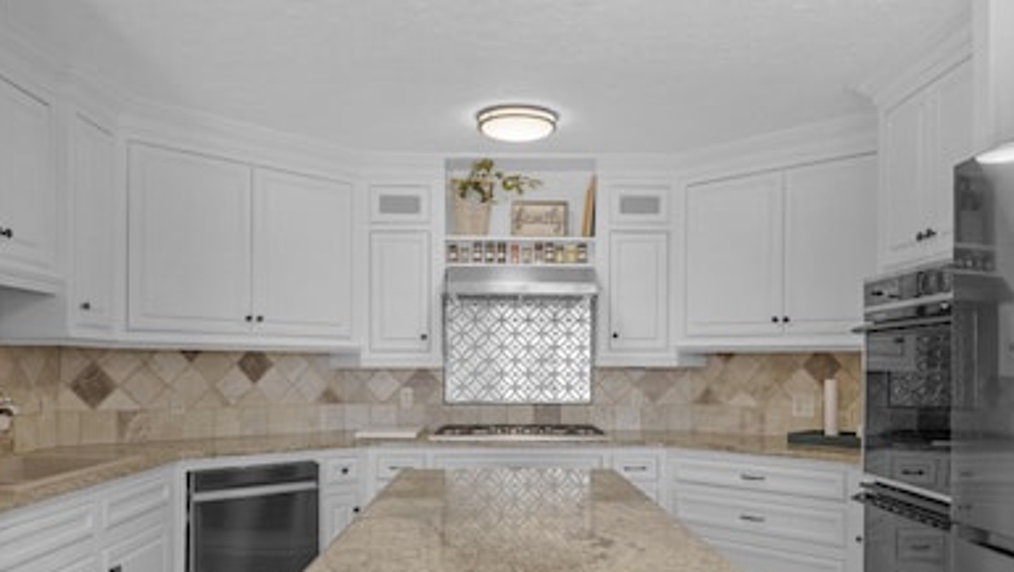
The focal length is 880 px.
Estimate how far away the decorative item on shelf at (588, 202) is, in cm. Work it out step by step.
Edge pixels: (593, 175), (589, 238)
Real size ≈ 33.0 cm
Size in pixels = sqrt((593 - 589)^2 + (238 - 175)^2) = 63 px
Depth = focal length * real size / size in pixels = 880 * 33.0 / 63 = 461.0 cm
